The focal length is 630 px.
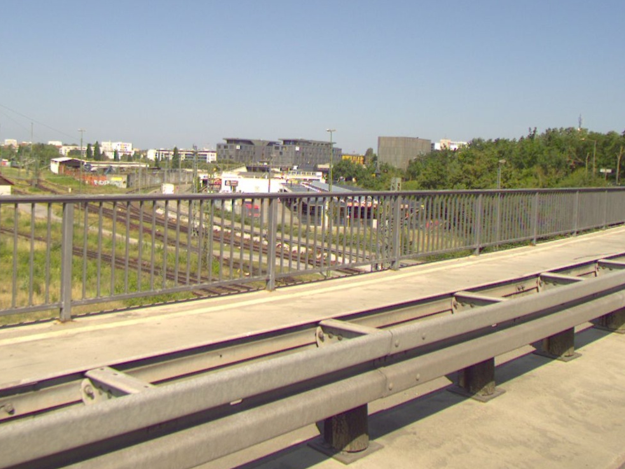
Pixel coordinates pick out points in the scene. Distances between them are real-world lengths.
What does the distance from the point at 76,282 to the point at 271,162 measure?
33.4 metres

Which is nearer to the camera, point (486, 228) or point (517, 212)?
point (486, 228)

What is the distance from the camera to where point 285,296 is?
48404mm

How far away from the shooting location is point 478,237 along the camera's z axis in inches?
406

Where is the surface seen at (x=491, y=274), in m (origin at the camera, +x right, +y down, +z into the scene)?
(2.22, 0.47, 8.49)

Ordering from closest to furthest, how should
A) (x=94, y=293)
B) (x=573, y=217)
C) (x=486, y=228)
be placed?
(x=486, y=228)
(x=573, y=217)
(x=94, y=293)

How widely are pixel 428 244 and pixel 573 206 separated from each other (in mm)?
5861

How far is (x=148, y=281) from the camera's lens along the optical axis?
44.5 meters

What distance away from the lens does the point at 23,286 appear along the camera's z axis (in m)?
42.9

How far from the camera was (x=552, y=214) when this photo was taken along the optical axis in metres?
12.8

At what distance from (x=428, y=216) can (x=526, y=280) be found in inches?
58.2

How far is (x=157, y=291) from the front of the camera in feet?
138

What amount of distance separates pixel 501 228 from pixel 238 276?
4439cm

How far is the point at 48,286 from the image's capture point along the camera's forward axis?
43.5 metres

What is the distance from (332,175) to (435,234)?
45.5m

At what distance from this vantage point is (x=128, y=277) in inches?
1807

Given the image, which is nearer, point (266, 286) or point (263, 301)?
point (263, 301)

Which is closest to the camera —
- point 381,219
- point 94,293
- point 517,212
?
point 381,219

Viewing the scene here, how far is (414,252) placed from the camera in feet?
29.1

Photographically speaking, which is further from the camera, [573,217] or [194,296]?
[194,296]

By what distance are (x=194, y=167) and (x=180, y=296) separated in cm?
3626

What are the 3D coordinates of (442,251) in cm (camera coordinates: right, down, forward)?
(179, 21, 935)

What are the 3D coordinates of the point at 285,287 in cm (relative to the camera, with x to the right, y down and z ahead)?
(-221, 392, 5024)
